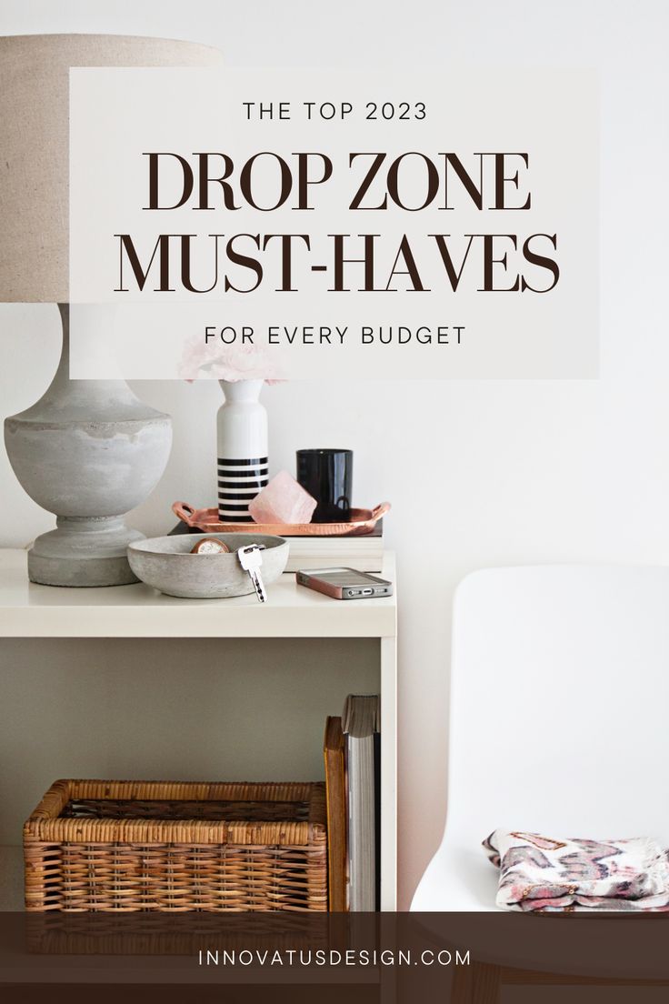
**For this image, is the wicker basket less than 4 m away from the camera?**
Yes.

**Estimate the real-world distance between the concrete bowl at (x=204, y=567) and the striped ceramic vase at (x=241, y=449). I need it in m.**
Around 0.25 m.

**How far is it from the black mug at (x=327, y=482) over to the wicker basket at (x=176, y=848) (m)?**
Around 0.47 m.

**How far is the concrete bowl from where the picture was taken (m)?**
Around 1.93 m.

